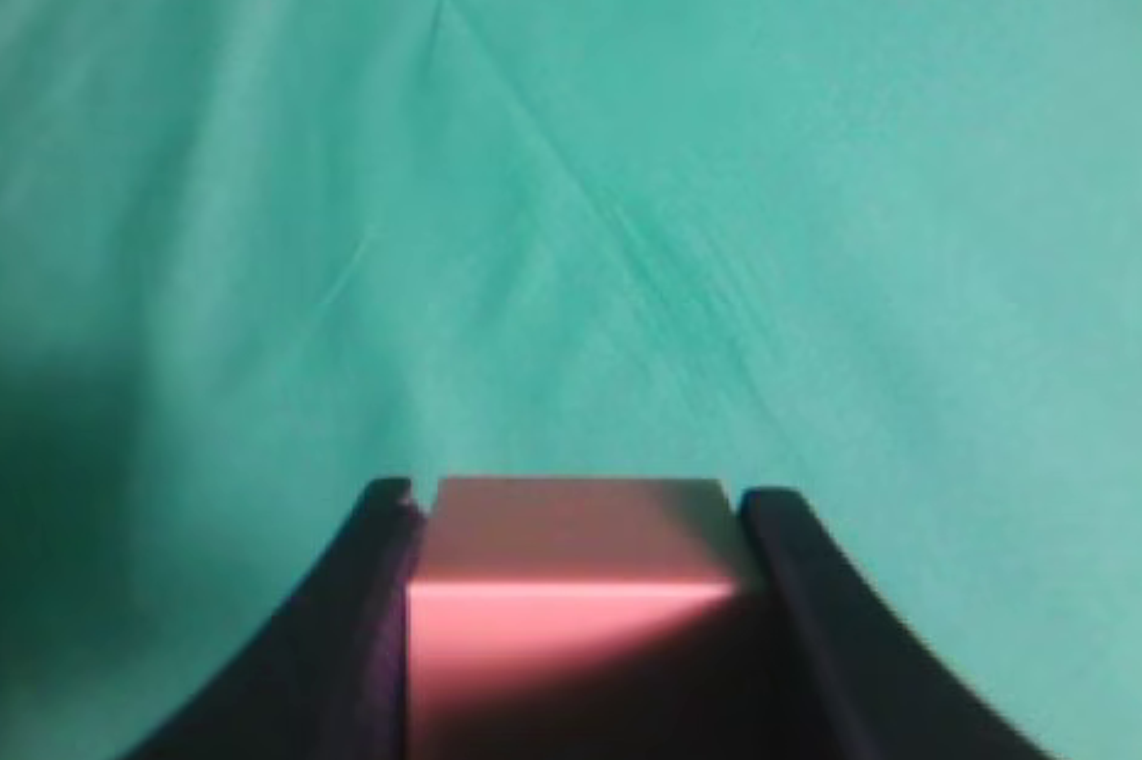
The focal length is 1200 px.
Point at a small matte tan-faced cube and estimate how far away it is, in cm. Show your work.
Location: (588, 612)
Edge pixels: (409, 664), (761, 664)
Apparent size = 761 - 409 = 352 px
Actual size ≈ 3.0 cm
Distance = focal length * actual size / apparent size = 1200 * 3.0 / 352 = 10.2 cm
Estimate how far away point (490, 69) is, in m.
0.39
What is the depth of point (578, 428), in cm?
33.5
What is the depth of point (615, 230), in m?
0.36
